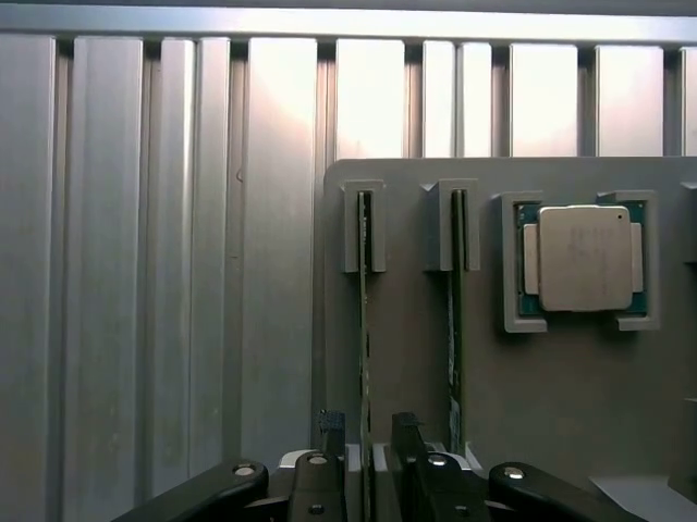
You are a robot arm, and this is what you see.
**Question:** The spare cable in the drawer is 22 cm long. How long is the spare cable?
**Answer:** 22 cm

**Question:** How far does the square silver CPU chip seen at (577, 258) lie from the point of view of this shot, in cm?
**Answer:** Its depth is about 17.2 centimeters.

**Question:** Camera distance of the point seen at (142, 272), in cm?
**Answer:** It's about 19.3 centimeters away.

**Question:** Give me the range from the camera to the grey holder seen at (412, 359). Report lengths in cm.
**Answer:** Roughly 18.5 centimeters from the viewpoint.

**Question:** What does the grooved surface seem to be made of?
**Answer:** It seems to be made of bare metal, possibly aluminium.

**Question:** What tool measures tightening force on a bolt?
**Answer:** A torque wrench

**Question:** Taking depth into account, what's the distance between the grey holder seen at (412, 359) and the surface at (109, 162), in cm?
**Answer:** ~16.2 centimeters

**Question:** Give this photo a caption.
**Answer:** A black gripper at work beside computer parts held on a grey plate.

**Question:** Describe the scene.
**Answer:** A black gripper reaches in from the bottom edge, with its fingers around a thin upright board. A grey plate with holders carries thin boards seen edge-on and a square silver chip. Behind it is a grooved, silvery metal surface.

